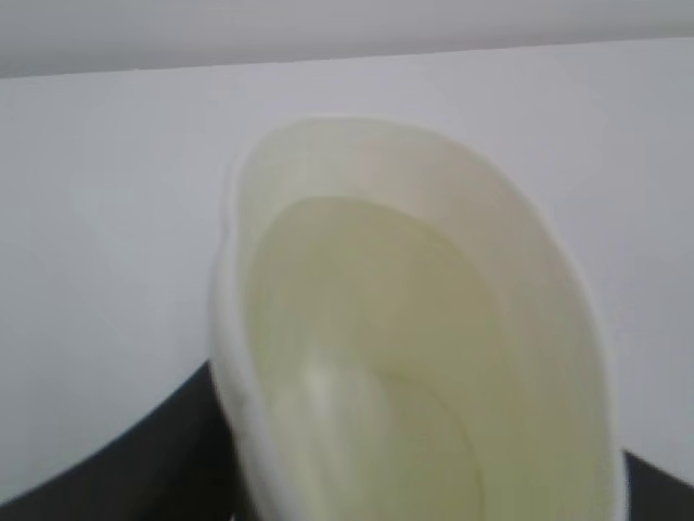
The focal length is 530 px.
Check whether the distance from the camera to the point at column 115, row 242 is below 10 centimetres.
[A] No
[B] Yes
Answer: [A]
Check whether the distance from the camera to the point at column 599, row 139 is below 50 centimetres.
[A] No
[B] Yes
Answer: [B]
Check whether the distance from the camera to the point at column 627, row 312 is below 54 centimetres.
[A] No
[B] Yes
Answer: [B]
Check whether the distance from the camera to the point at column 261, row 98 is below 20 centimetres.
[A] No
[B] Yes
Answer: [A]
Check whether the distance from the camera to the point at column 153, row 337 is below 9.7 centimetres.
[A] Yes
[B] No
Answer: [B]
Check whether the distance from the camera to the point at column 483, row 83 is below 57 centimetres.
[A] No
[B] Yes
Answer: [B]
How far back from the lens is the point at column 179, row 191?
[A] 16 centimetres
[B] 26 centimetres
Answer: [B]
